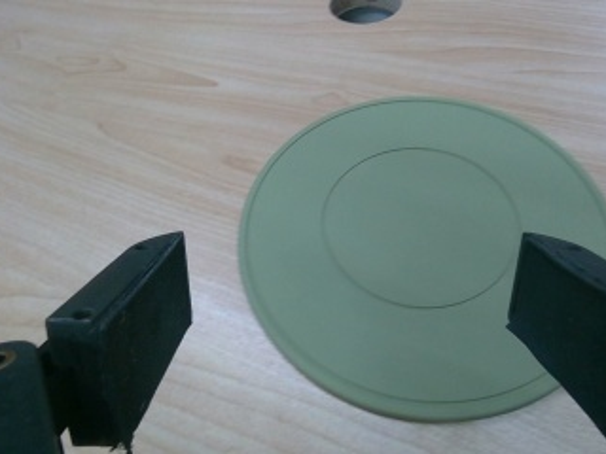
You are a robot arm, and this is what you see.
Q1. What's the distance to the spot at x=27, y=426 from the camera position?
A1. about 5.0 cm

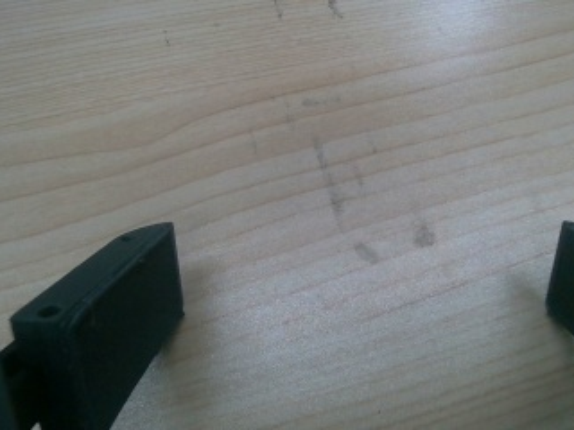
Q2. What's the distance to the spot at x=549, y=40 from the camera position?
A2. about 13.4 cm

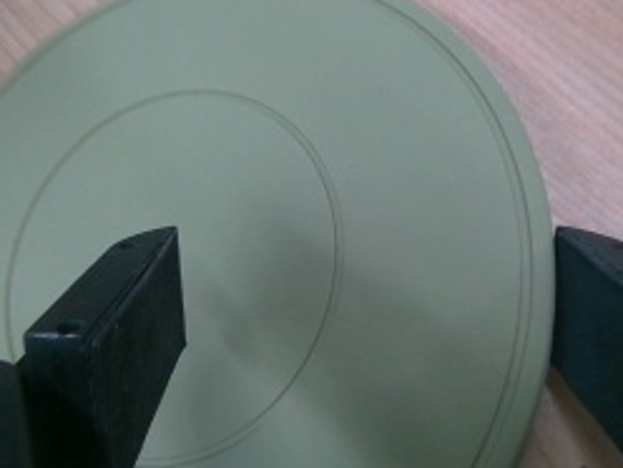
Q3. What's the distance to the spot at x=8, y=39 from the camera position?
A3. about 18.3 cm

